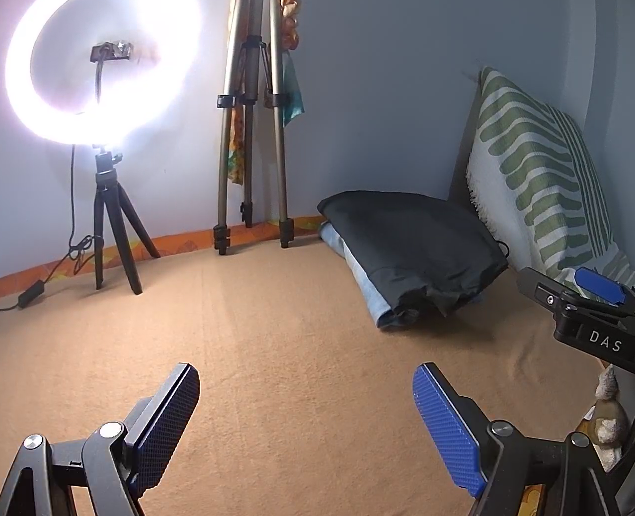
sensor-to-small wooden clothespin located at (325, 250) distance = Not in view.
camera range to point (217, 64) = 38.2 centimeters.
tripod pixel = (253, 102)
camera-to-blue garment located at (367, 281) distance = 41.8 centimeters.
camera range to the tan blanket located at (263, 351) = 33.1 centimeters.
